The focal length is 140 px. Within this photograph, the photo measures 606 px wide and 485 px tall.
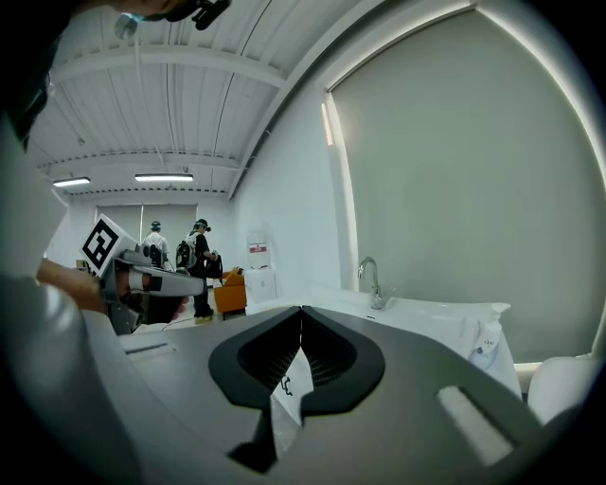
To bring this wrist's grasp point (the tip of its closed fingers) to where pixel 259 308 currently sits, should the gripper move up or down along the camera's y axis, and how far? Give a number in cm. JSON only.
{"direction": "down", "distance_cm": 31.7}

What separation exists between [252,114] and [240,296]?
8.710ft

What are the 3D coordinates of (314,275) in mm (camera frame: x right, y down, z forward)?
(77, 266, 1023)

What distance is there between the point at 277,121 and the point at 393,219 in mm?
1804

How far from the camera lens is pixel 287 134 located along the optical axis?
132.6cm

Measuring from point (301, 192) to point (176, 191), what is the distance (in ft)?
13.776

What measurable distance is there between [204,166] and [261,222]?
178.6 cm

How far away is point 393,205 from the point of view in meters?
0.715

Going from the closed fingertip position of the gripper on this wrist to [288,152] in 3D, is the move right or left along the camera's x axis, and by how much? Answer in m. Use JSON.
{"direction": "left", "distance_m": 0.152}

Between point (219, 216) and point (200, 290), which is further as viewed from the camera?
point (219, 216)

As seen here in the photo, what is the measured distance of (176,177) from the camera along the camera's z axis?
6.596 ft

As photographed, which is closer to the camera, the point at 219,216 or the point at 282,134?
the point at 282,134

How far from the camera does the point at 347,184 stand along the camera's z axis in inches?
37.22

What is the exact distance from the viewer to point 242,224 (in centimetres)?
285.1

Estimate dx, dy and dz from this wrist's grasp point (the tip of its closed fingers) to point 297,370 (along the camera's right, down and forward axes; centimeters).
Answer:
(-1.2, 33.0, 22.2)

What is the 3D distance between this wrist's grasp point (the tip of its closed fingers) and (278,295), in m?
1.558

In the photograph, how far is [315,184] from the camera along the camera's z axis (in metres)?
0.993

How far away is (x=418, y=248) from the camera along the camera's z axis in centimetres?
61.6

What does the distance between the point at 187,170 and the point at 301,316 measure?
380.7 cm

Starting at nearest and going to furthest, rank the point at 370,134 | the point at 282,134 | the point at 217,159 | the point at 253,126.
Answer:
the point at 370,134 < the point at 282,134 < the point at 253,126 < the point at 217,159

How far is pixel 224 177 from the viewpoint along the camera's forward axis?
3115mm

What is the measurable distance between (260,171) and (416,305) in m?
2.234

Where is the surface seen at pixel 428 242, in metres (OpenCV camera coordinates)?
(0.607, 0.017, 0.573)

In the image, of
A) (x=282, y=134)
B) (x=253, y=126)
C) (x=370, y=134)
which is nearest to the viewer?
(x=370, y=134)

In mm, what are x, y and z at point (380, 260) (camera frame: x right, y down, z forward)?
(451, 127, 789)

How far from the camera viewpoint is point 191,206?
3446 mm

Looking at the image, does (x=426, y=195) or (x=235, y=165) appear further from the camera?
(x=235, y=165)
